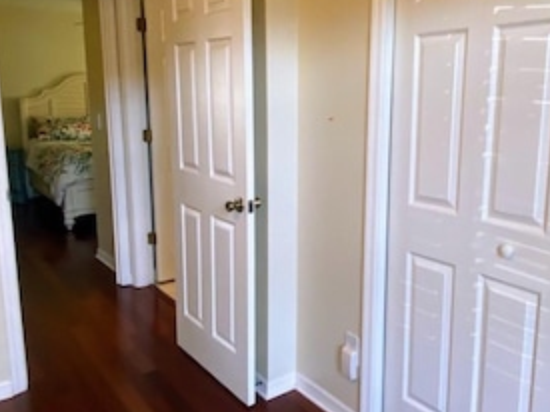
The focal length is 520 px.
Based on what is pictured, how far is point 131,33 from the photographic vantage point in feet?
11.6

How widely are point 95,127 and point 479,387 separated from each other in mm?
3213

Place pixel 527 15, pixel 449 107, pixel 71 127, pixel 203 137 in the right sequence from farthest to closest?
pixel 71 127, pixel 203 137, pixel 449 107, pixel 527 15

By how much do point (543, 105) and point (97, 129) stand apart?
326cm

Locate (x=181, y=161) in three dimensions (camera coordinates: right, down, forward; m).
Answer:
(-0.44, -0.23, 2.66)

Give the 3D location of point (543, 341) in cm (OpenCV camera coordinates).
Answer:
(77, 39, 142)

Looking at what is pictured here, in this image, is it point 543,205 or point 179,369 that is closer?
point 543,205

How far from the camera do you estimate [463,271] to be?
1.63 metres

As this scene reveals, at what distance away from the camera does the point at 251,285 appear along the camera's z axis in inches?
87.6

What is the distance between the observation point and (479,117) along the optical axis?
150 cm

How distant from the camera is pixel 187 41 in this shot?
2439mm

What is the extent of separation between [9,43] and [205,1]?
5376 mm

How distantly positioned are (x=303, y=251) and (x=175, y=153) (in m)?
0.86

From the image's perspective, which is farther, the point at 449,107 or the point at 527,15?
the point at 449,107

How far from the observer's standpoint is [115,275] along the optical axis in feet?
13.2

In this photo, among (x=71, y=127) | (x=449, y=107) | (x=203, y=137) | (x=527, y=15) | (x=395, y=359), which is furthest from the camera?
(x=71, y=127)

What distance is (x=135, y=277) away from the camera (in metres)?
3.85

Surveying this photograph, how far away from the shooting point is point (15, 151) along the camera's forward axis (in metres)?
6.74

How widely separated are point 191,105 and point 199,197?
0.43 m

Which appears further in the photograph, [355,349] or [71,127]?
[71,127]

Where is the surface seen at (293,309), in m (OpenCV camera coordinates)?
(0.10, 0.47, 2.41)

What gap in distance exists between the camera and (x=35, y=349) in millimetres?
3013

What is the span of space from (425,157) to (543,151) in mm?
430
